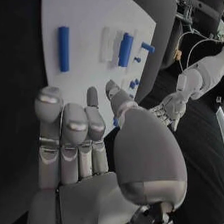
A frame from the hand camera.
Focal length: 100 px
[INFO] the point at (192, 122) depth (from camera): 133.7 cm
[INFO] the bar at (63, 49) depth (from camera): 10.5 cm
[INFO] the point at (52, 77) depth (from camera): 12.5 cm
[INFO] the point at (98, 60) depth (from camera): 17.8 cm
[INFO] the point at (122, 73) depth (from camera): 27.2 cm
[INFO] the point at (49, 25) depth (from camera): 8.6 cm
